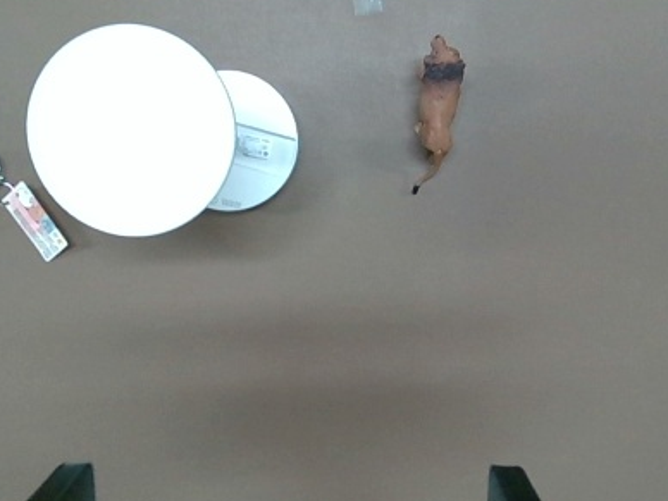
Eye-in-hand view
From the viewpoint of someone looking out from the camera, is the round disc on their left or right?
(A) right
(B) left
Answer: (B) left
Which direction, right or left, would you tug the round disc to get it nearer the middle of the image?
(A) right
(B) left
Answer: (A) right
